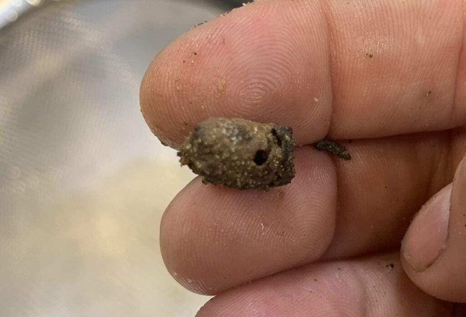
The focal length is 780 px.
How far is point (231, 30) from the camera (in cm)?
10.7
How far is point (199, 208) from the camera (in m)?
0.109
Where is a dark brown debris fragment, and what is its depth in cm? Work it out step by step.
Pixel: (240, 153)
Opposite edges: (180, 147), (293, 158)
Size in the image = sqrt((293 - 180)^2 + (158 - 147)^2) = 114 px
Actual size ≈ 1.5 cm
Distance = focal length * actual size / size in the image = 780 * 1.5 / 114 = 10.3 cm
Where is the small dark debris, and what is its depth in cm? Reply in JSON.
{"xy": [333, 149], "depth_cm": 12.0}
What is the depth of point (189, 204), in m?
0.110
